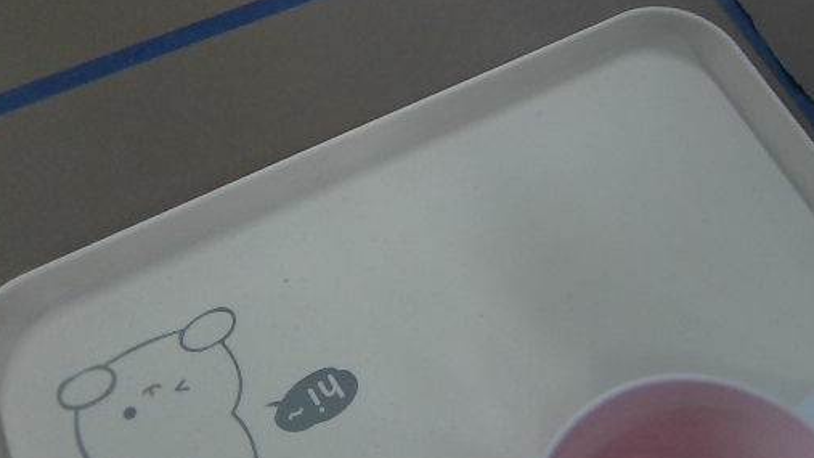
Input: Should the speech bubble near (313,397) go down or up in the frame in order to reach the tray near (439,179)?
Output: Up
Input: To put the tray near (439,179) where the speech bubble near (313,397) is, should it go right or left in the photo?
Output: Left
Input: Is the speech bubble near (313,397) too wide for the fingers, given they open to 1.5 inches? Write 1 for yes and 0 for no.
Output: 0
